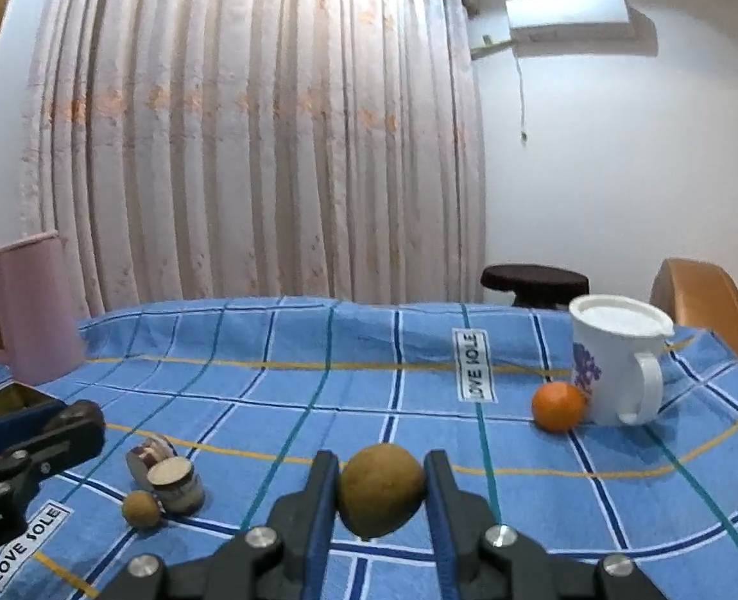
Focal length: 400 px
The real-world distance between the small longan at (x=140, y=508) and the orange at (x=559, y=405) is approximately 13 inches.
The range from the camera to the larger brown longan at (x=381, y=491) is 4 inches.
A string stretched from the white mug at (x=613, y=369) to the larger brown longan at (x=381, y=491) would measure 10 inches.
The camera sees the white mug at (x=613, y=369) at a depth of 11 inches.
